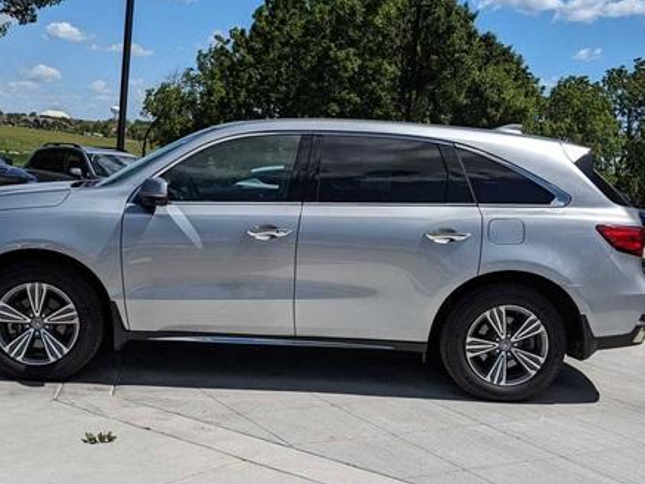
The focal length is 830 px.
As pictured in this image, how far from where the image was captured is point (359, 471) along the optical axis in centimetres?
418

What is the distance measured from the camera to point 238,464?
413 centimetres

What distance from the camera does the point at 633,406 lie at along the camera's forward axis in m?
5.82

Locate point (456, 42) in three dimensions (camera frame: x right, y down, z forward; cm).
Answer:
(422, -631, 2652)

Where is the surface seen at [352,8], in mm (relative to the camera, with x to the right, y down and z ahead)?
(888, -7129, 25429)

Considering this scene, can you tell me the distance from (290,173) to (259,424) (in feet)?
5.48

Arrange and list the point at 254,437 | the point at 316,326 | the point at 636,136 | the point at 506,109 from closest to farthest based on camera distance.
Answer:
the point at 254,437, the point at 316,326, the point at 506,109, the point at 636,136

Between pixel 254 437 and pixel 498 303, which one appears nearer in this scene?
pixel 254 437

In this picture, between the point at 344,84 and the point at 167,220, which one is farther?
the point at 344,84

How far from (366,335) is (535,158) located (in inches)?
64.3

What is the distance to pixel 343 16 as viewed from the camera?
2553cm

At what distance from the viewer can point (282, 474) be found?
13.3ft

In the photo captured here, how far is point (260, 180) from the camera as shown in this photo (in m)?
5.48

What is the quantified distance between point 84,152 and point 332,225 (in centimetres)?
923

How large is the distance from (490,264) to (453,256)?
244 millimetres

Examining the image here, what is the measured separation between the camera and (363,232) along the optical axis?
17.5 feet

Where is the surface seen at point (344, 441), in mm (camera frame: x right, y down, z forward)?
(123, 1118, 4617)

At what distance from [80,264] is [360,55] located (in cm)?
2127

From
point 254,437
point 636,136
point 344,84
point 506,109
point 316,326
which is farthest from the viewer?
point 636,136

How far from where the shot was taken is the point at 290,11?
2879cm

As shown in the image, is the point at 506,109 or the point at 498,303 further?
the point at 506,109

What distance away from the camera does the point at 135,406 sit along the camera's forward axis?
496 centimetres

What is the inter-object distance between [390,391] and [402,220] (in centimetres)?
119
